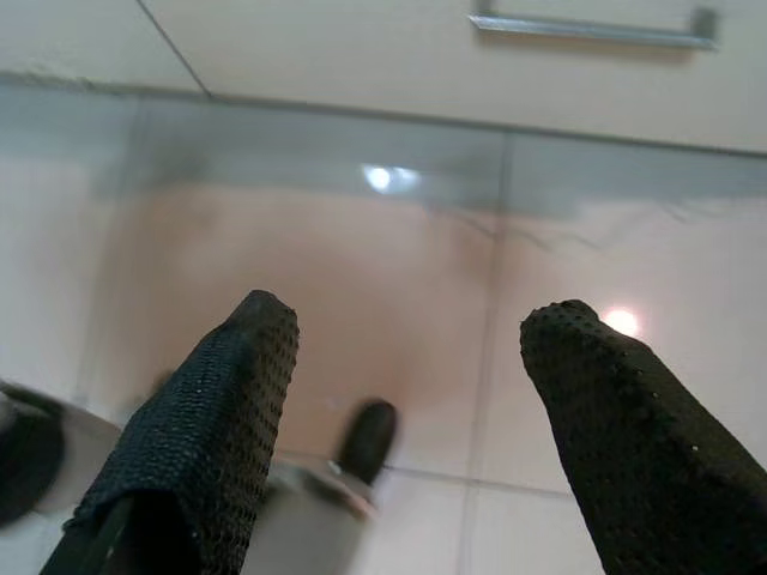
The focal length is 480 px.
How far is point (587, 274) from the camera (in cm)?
66.5
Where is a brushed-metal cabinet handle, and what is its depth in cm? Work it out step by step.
Position in the image: (701, 35)
Edges: (479, 29), (716, 29)
Size in the image = 716 - 479 = 237 px
Real size: about 19.5 cm
Distance from the camera = focal length * real size / size in the image = 480 * 19.5 / 237 = 39.5 cm
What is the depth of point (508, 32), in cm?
45.2
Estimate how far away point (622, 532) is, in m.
0.068
